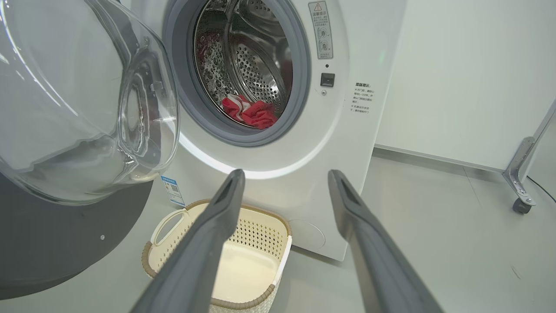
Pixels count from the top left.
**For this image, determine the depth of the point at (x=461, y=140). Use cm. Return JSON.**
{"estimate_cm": 79.4}

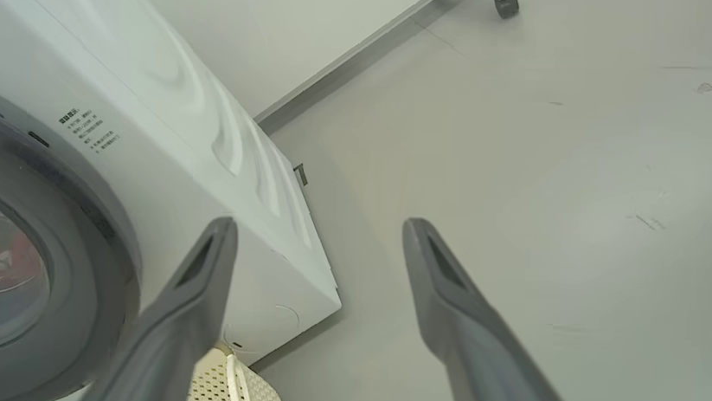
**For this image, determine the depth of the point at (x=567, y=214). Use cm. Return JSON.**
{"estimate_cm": 57.5}

